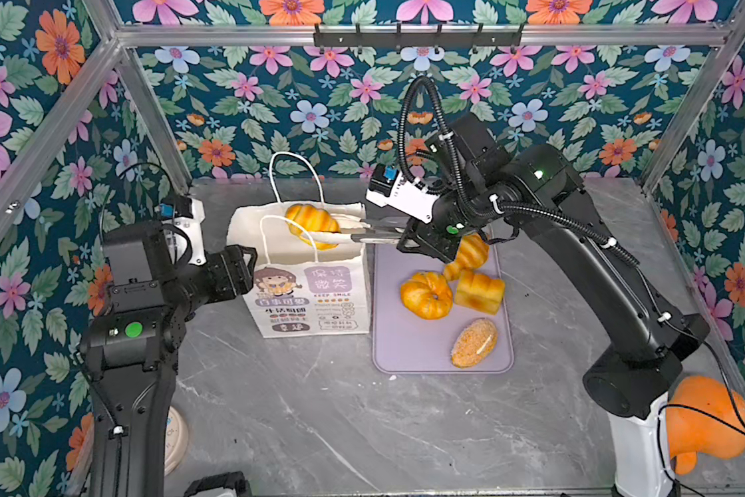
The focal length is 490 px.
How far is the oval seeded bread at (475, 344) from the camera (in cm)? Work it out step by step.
Endpoints: (463, 368), (487, 319)
Actual span ≈ 10.2 cm
Span in the image = √((487 − 463)² + (368 − 319)²) = 55 px
Depth = focal length × actual span / span in the image = 490 × 10.2 / 55 = 90.9 cm
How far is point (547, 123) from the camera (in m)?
1.130
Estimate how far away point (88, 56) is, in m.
0.896
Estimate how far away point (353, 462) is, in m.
0.828
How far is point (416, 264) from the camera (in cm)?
106.4
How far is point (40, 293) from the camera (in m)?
0.796
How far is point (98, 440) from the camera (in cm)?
42.3
